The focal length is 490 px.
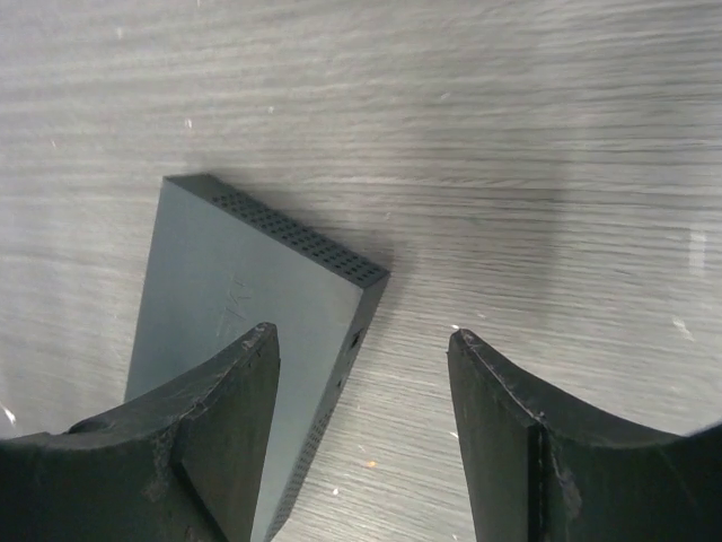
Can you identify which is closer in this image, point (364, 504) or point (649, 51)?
point (649, 51)

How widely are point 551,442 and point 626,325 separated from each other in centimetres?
12.1

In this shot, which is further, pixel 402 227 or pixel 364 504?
pixel 364 504

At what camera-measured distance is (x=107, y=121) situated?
241mm

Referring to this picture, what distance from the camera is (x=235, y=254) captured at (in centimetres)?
19.8

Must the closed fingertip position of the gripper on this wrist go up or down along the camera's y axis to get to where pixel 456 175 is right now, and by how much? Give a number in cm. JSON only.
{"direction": "up", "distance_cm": 5.4}

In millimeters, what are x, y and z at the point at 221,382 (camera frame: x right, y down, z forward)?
(-27, 22, 97)

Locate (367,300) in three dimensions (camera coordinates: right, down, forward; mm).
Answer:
(3, 12, 188)

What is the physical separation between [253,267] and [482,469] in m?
0.125

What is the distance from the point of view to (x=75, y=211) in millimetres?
268

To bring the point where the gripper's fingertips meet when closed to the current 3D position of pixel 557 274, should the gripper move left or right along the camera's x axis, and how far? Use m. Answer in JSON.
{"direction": "right", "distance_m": 0.069}

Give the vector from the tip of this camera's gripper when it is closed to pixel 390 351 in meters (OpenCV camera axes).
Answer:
(0.012, 0.014, 0.058)

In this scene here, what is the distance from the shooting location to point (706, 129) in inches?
5.58

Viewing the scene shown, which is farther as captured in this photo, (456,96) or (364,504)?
(364,504)

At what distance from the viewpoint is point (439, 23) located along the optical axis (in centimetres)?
16.6

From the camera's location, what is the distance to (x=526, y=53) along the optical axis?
15.7 centimetres

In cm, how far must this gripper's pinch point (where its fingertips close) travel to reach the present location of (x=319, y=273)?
4.2

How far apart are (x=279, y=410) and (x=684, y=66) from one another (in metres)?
0.190

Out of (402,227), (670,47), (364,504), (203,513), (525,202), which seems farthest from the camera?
(364,504)

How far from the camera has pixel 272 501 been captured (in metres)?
0.222

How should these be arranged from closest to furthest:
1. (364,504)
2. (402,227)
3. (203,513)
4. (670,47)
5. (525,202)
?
(203,513) < (670,47) < (525,202) < (402,227) < (364,504)

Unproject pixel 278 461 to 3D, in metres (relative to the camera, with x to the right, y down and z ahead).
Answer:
(-0.037, 0.085, 0.216)

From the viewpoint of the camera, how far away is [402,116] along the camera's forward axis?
0.179 meters

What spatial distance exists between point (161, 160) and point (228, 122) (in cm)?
4.4

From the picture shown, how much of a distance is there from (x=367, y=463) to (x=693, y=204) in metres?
0.169

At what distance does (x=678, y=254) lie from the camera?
6.01 inches

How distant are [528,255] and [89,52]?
0.729 ft
